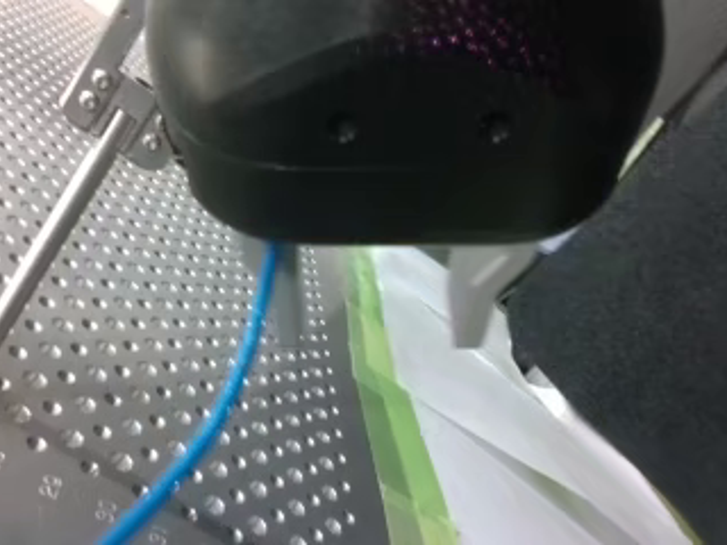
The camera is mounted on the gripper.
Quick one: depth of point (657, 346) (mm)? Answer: 763 millimeters.
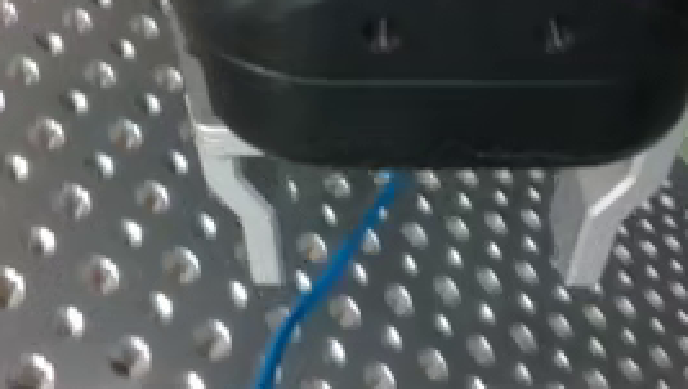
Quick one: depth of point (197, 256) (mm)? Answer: 191 millimeters.
